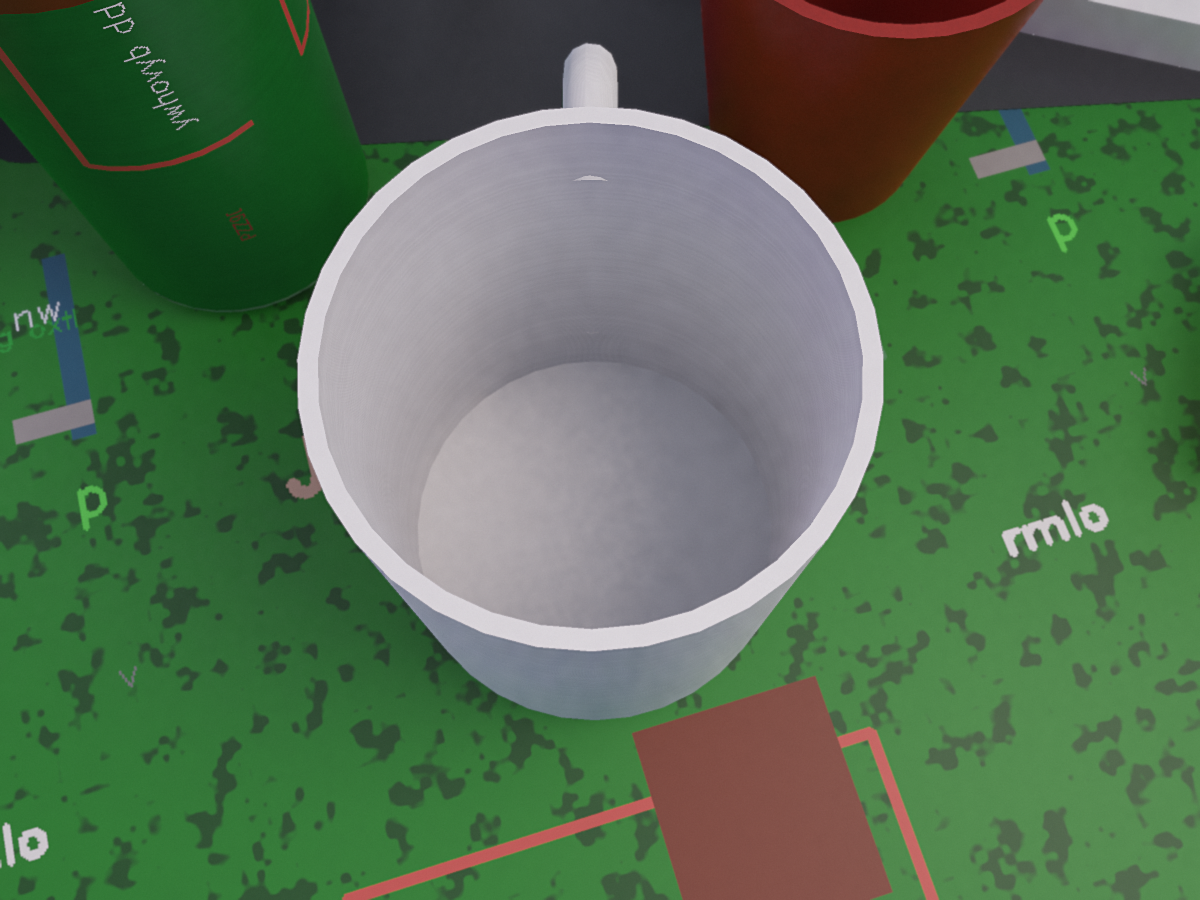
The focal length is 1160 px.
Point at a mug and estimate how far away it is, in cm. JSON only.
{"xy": [590, 396], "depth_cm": 27.7}
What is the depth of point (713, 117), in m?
0.28
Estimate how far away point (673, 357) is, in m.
0.27
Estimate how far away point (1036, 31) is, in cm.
31.2
